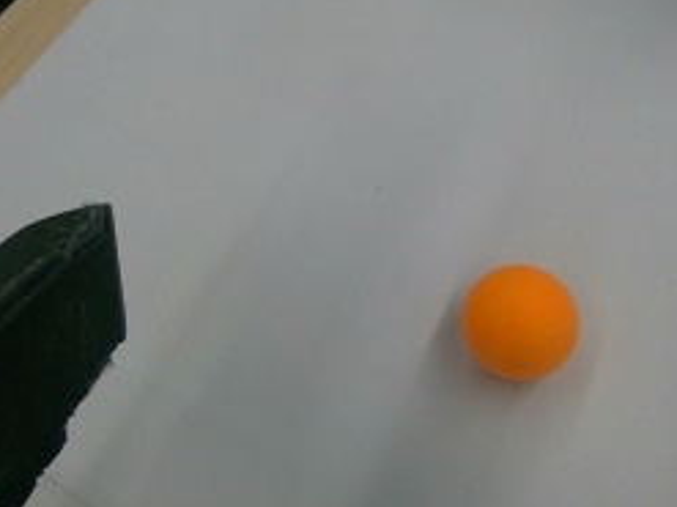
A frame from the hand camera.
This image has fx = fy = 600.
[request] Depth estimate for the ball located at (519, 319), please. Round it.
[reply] I'd say 20 centimeters.
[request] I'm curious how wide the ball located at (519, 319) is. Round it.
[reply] Roughly 4 centimeters.
